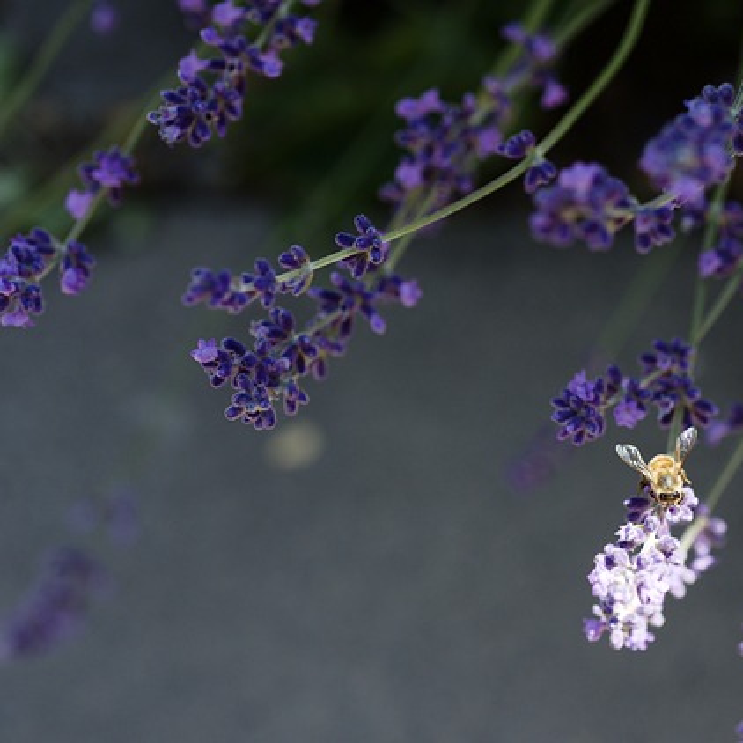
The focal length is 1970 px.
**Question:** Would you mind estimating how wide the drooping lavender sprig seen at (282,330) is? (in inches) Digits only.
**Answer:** 0.7

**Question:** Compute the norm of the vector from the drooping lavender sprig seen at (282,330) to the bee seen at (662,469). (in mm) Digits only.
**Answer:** 58

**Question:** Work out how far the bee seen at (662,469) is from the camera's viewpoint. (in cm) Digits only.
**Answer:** 27.9

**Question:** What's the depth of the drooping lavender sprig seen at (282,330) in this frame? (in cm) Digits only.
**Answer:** 28.5

